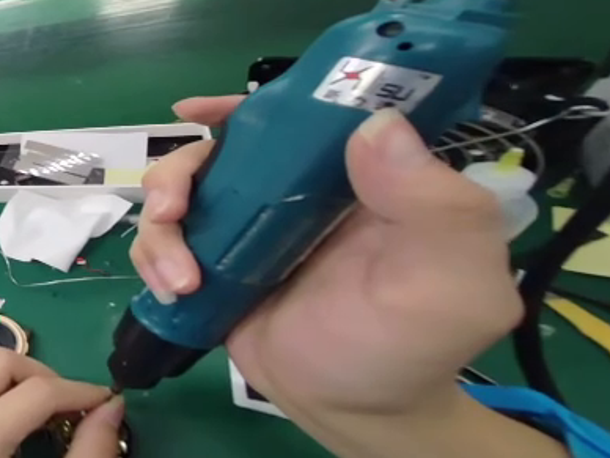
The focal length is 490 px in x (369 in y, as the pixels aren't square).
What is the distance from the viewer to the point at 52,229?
0.353 m

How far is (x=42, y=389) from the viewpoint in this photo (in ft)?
0.773

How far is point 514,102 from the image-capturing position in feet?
1.138

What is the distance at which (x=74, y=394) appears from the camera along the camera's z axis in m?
0.248

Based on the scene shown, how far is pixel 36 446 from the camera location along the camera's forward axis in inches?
10.62

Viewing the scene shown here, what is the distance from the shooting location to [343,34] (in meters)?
0.177
